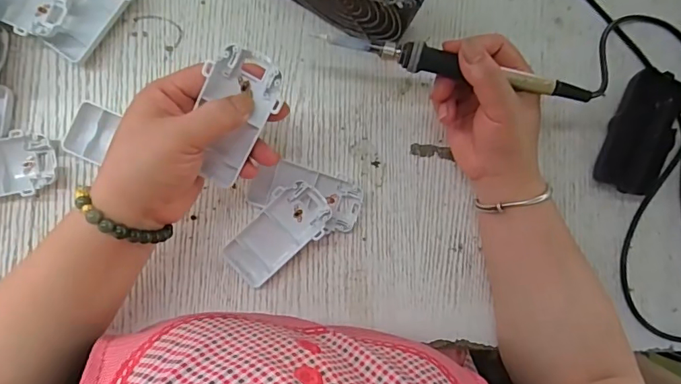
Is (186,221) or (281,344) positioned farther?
(186,221)

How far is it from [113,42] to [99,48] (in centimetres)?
1.3

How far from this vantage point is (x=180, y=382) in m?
0.24

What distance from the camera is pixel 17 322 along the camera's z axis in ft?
0.95

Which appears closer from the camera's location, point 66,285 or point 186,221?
point 66,285

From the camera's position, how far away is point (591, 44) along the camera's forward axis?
419 millimetres

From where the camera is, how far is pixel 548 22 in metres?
0.42

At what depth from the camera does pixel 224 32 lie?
402 mm

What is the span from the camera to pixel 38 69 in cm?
38.9

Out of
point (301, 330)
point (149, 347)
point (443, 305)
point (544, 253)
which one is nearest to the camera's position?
point (149, 347)

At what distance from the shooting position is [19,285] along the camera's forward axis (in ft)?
0.95

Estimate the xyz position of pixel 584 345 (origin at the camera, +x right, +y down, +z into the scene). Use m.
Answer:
(0.186, 0.117, 0.358)

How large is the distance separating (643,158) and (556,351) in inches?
7.46

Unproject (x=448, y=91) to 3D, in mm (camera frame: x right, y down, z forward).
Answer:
(82, -76, 355)

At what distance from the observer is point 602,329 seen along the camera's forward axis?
36.4 centimetres

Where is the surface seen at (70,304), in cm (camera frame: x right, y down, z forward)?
(-17.4, 7.2, 30.2)

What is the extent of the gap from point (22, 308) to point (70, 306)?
0.03 meters

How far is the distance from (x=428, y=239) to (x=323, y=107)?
0.487 ft

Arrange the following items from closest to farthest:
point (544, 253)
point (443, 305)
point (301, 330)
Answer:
point (301, 330), point (544, 253), point (443, 305)

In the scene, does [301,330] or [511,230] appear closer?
[301,330]

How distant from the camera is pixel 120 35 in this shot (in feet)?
1.30

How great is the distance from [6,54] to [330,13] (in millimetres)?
269

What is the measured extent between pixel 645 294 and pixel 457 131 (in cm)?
23.9
